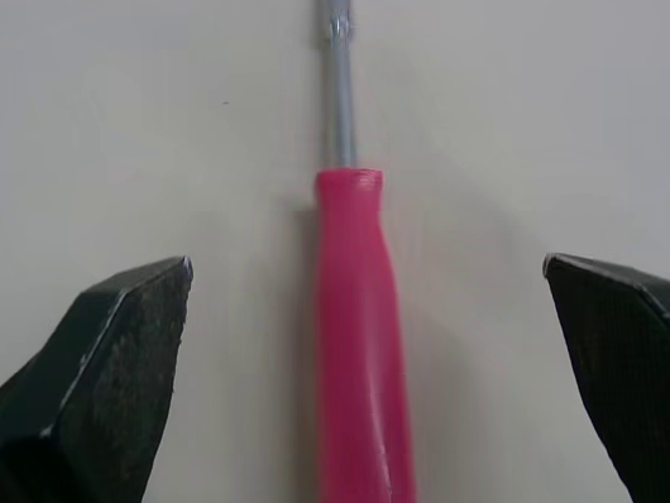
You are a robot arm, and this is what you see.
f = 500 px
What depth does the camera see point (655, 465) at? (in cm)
About 6.4 centimetres from the camera.

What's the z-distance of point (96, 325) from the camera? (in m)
0.064 metres from the camera.

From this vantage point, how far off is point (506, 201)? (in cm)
About 12.9 centimetres from the camera.

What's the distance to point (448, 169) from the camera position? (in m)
About 0.133 metres from the camera.

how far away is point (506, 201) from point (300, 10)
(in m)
I get 0.084 metres.

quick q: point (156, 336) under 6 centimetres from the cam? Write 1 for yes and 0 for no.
0

